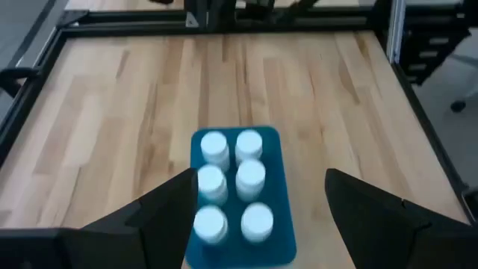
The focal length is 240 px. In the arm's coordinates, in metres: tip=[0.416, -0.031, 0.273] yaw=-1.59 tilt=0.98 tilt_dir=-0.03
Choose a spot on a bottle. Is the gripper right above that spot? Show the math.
Bottle: pixel (214, 149)
Where the gripper would land: (246, 266)
Offset right in the image ~ -0.045 m
Offset up in the image ~ 0.132 m
Image right, in the arm's axes = (cos(yaw), sin(yaw)) = (cos(-1.59), sin(-1.59)) = (-0.019, -1.000)
Image up, in the arm's axes = (-sin(yaw), cos(yaw)) = (1.000, -0.019)
Move = offset right * image right + offset up * image up = -0.045 * (-0.019, -1.000) + 0.132 * (1.000, -0.019) = (0.133, 0.042) m
New position = tip + move = (0.416, -0.031) + (0.133, 0.042) = (0.549, 0.011) m
Length of the move = sqrt(0.133**2 + 0.042**2) = 0.139 m
Lined up (within 0.02 m)? 0.139 >= 0.02, so no
